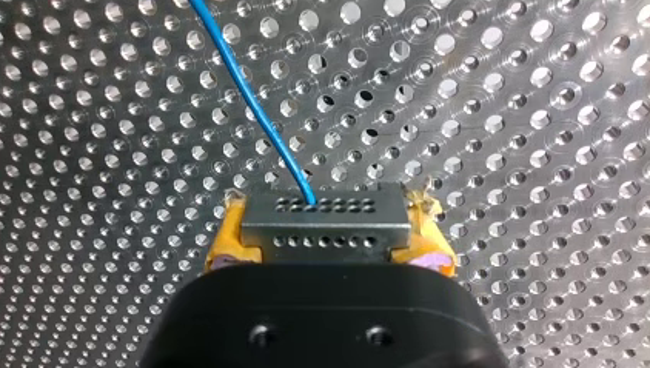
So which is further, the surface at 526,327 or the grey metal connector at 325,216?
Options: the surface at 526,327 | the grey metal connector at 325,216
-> the surface at 526,327
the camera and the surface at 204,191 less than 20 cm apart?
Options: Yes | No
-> No
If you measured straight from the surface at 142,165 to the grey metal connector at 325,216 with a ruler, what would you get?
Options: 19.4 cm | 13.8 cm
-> 19.4 cm
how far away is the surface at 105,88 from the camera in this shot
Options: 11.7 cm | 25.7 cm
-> 25.7 cm
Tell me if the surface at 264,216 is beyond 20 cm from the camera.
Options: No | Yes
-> No
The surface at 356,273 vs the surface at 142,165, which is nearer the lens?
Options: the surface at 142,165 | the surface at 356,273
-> the surface at 356,273
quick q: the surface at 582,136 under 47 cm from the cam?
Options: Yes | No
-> Yes
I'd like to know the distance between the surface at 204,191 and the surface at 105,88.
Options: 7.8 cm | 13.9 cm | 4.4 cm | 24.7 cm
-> 7.8 cm
